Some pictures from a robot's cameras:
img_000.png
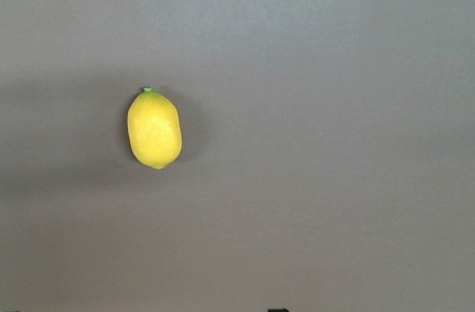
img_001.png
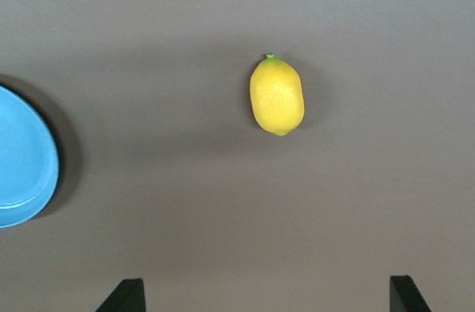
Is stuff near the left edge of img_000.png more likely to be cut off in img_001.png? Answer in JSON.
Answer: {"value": "no"}
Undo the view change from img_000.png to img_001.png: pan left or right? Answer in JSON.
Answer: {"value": "right"}
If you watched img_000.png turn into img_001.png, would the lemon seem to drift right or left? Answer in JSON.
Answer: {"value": "right"}
